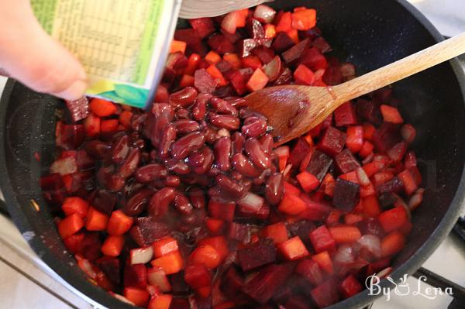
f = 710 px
Could you tell me the width of the diced beetroot located at 267,282? Tell me briefly. -> The physical width of the diced beetroot located at 267,282 comes out to 1.2 cm.
Along its longest axis, how long is the kidney bean located at 167,141? Tell me briefly. -> From one end to the other, the kidney bean located at 167,141 is roughly 1.7 cm.
Please tell me the depth of the diced carrot located at 345,234 as seen from the camera. Tell me briefly. -> The distance between the lens and the diced carrot located at 345,234 is 35.0 cm.
will need to grip the diced carrot located at 345,234, how wide is it
Tell me briefly. -> The physical width of the diced carrot located at 345,234 comes out to 0.9 cm.
Quick one: depth of the kidney bean located at 167,141? Tell me briefly. -> The camera sees the kidney bean located at 167,141 at a depth of 33.6 cm.
